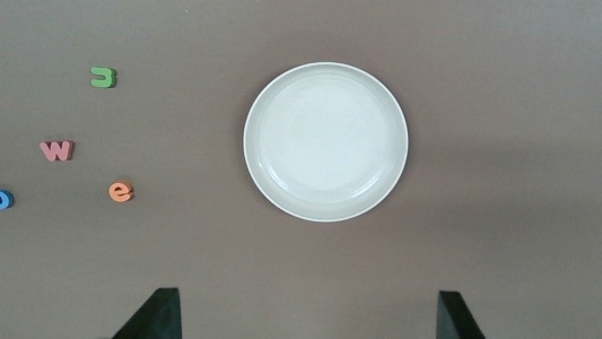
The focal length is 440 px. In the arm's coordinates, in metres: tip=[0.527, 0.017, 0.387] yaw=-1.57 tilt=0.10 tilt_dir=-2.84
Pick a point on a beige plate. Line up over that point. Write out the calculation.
Beige plate: pixel (325, 140)
Spot straight below the gripper: (320, 125)
Offset right in the picture ≈ 0.006 m
Offset up in the picture ≈ -0.019 m
Picture right, in the arm's axes = (cos(yaw), sin(yaw)) = (cos(-1.57), sin(-1.57)) = (0.001, -1.000)
Picture up, in the arm's axes = (-sin(yaw), cos(yaw)) = (1.000, 0.001)
Move = offset right · picture right + offset up · picture up = 0.006 · (0.001, -1.000) + (-0.019) · (1.000, 0.001) = (-0.019, -0.006) m
New position = tip + move = (0.527, 0.017) + (-0.019, -0.006) = (0.508, 0.011) m
Length of the move = √((-0.019)² + (-0.006)²) = 0.01992 m
Lined up before moving (within 0.02 m)? 0.01992 < 0.02, so yes
